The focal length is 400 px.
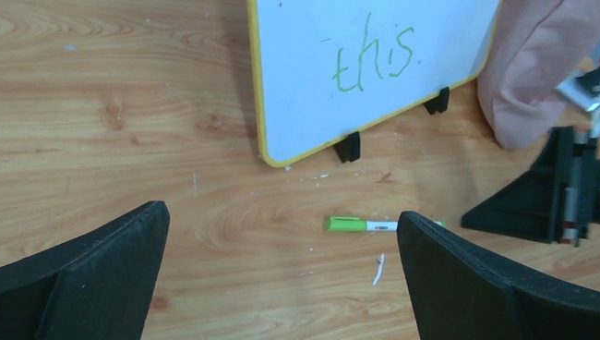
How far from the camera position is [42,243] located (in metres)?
0.29

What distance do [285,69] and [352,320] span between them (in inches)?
8.99

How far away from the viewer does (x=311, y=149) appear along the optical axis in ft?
1.25

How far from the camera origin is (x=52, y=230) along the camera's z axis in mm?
299

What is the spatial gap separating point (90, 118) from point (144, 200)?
89mm

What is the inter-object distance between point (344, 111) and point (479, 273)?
308mm

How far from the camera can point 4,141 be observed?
0.31 metres

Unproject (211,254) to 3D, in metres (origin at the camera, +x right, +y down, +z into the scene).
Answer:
(-0.076, 0.072, 0.338)

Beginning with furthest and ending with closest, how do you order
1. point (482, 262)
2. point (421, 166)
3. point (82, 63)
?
point (421, 166) → point (82, 63) → point (482, 262)

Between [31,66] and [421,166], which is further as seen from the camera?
[421,166]

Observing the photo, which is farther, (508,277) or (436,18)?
(436,18)

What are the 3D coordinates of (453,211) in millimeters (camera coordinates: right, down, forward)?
(174, 47, 459)

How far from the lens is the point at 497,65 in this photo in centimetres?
49.1

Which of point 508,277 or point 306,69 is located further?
point 306,69

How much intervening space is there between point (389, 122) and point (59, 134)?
1.121 feet

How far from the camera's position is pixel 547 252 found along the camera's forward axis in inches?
19.22

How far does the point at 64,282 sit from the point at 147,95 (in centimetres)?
32.1

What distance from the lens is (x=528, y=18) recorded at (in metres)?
0.46

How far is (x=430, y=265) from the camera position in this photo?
117 millimetres

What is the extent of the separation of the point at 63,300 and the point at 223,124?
320mm

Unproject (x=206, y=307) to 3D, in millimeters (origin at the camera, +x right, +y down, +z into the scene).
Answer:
(-76, 111, 321)

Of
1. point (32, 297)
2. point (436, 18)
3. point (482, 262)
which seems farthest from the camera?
point (436, 18)

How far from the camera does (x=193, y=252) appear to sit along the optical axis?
1.093ft
